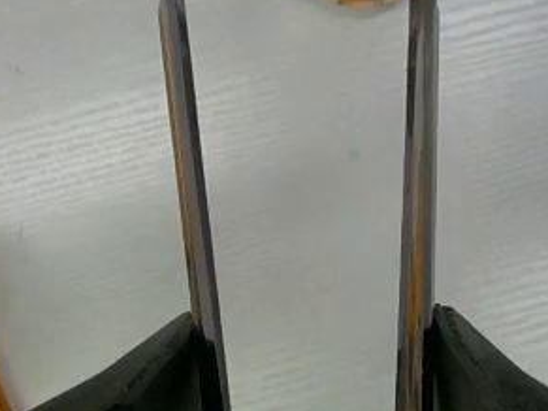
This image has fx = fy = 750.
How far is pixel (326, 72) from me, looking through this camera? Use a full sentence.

The depth at pixel (326, 72) is 28.8cm.

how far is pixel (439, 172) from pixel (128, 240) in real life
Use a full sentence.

The real-world distance between pixel (128, 240) and pixel (439, 172) is approximately 12.8cm.

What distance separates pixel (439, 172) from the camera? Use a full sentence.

The picture puts pixel (439, 172) at a depth of 28.6cm.

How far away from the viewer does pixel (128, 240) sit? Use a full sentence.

The camera is separated from pixel (128, 240) by 30.9cm.

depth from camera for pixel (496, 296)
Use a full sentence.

The range from the camera to pixel (496, 296) is 28.9cm.

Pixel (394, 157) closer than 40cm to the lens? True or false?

True

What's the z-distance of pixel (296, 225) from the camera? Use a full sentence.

Looking through the camera, pixel (296, 225) is about 29.8cm away.

